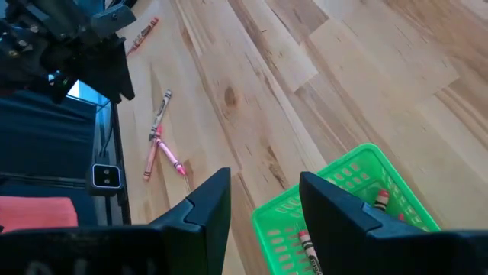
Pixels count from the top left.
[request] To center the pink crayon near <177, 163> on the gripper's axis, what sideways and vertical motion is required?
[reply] left by 11.6 cm; down by 10.6 cm
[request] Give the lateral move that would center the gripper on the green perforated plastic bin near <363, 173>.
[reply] right by 8.0 cm
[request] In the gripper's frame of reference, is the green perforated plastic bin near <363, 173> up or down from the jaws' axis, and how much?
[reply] down by 3.9 cm
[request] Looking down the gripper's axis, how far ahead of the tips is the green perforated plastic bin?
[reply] ~7.9 cm
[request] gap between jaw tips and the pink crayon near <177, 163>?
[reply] ~27.7 cm
